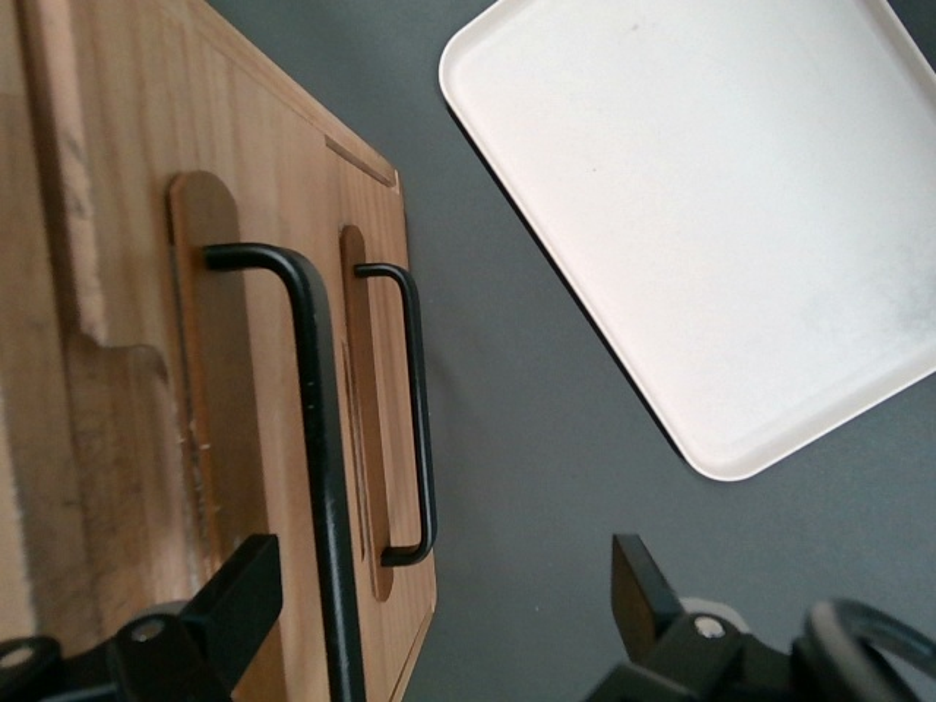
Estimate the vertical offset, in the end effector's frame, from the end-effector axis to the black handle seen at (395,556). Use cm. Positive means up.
-8.0
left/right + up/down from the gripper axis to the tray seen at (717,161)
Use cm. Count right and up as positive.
(17.7, 15.4)
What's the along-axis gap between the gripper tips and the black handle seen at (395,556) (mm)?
148
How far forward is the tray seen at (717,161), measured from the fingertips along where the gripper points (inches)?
10.2
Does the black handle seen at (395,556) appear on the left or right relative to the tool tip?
left
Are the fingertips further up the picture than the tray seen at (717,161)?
no
